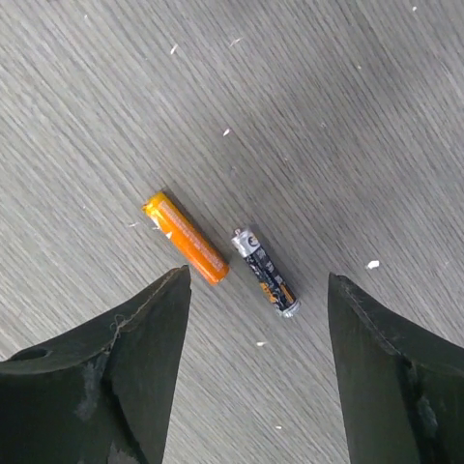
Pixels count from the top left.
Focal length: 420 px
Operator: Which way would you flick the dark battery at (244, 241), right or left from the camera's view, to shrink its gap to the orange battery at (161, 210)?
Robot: Left.
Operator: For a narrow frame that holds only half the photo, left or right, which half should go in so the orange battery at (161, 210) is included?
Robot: Left.
